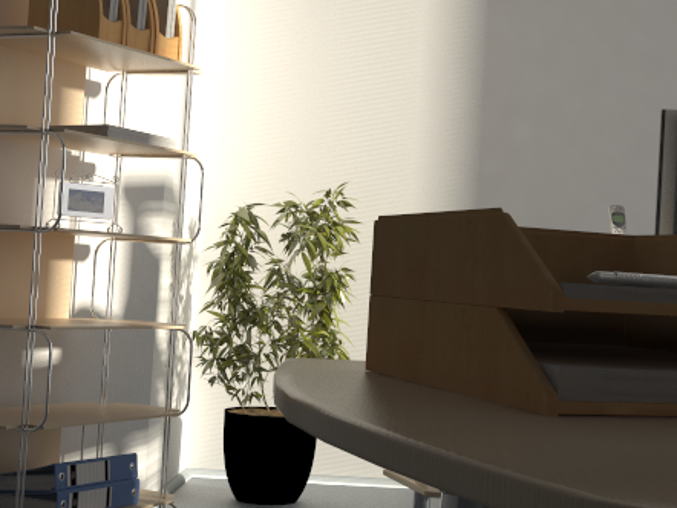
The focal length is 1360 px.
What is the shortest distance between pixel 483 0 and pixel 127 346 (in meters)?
1.98

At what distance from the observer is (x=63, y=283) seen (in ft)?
13.2

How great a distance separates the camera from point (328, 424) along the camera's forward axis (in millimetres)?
690

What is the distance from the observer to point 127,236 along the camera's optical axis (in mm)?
3718

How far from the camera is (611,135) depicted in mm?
5235

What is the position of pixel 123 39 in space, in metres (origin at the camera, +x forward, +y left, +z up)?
(3.74, 0.58, 0.58)

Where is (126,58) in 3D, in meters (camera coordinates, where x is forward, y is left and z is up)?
(3.86, 0.59, 0.55)

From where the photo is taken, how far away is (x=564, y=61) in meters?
5.25

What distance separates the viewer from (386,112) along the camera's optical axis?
5.29 meters

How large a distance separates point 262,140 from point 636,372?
4.61 meters

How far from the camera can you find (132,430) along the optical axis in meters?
4.44

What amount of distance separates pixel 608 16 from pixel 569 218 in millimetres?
811

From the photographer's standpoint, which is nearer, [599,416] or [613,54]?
[599,416]

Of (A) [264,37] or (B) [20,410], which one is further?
(A) [264,37]

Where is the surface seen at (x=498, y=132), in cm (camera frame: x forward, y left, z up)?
(526, -62, 48)

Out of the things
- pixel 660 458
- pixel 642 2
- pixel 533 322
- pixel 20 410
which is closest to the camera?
pixel 660 458

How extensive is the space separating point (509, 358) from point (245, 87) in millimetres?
4622

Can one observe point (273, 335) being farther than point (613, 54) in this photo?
No

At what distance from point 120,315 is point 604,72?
213cm

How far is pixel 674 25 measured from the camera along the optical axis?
17.1 feet

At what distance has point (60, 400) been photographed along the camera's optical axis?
13.6ft

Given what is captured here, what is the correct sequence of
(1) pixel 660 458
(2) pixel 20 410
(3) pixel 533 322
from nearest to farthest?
(1) pixel 660 458, (3) pixel 533 322, (2) pixel 20 410

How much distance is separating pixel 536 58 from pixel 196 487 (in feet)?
6.81
